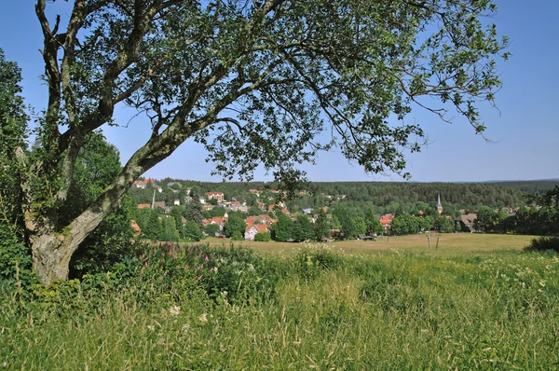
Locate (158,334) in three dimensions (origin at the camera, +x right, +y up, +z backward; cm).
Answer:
(-95, -117, -304)

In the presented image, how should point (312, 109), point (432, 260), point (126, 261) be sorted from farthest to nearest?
point (432, 260) → point (312, 109) → point (126, 261)

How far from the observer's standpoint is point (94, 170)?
15.3 meters

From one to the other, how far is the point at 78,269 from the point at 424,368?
5.99 meters

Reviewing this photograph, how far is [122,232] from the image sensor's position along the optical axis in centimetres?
780

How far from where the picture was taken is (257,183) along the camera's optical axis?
29.5ft

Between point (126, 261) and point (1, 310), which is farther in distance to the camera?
point (126, 261)

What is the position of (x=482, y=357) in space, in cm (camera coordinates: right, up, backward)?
(156, -132, -298)

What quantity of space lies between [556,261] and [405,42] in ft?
32.8

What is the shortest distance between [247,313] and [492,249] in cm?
3719

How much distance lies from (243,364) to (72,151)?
485 cm

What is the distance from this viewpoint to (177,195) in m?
77.2

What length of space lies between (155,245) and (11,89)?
394 centimetres

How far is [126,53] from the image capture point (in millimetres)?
6383

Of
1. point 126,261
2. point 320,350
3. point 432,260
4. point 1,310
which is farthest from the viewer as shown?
point 432,260

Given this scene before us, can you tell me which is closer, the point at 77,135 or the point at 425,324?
the point at 425,324

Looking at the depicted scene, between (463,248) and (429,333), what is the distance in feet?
132

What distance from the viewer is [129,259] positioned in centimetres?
634

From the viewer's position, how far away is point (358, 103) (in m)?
5.76

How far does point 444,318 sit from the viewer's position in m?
4.54

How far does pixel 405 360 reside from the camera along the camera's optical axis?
10.9 feet

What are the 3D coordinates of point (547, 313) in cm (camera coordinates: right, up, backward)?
(374, -179, -539)

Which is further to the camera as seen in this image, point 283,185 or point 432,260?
point 432,260
